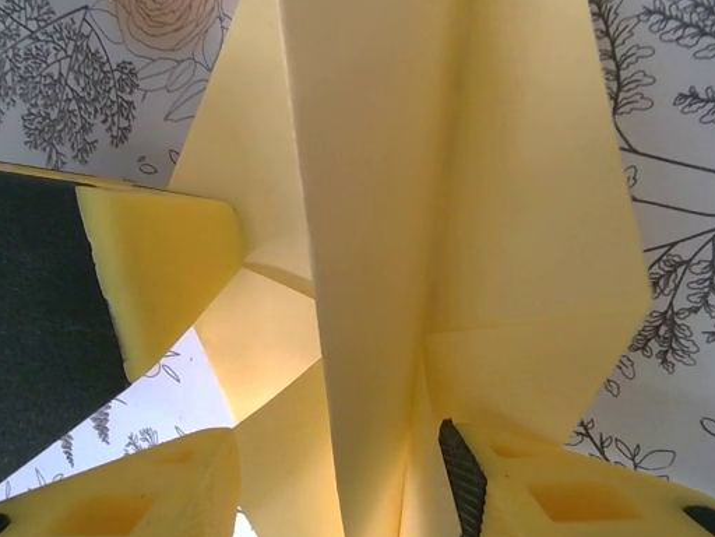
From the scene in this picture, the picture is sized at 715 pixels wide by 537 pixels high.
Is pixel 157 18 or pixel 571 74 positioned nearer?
pixel 571 74

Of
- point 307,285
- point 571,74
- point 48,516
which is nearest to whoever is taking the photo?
point 48,516

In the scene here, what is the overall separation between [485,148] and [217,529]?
79 millimetres

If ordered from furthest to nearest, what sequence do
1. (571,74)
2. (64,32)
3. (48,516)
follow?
(64,32) > (571,74) > (48,516)

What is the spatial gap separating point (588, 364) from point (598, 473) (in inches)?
1.30

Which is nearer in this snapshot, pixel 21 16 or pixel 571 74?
pixel 571 74

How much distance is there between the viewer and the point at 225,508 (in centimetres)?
8.6

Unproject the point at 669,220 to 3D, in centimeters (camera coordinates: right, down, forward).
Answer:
(5.5, -0.9, 9.8)

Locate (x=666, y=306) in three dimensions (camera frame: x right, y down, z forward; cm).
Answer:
(5.5, 0.7, 10.0)

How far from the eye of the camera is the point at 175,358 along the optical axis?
148 mm

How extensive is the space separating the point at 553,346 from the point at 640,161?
0.037 meters

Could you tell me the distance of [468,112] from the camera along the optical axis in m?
0.104

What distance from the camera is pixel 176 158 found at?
0.139 meters

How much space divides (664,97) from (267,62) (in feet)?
0.256

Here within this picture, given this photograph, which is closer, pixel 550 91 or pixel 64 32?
pixel 550 91

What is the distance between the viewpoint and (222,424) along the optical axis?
14.4cm

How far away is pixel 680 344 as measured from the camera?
3.93 inches

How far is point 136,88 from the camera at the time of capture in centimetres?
14.1

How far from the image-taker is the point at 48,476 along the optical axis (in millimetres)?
177

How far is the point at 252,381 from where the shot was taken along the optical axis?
0.440 feet

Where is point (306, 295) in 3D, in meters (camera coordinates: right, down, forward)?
(-0.011, 0.006, 0.122)

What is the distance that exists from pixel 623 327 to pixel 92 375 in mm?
94

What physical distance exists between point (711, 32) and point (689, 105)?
0.040 ft
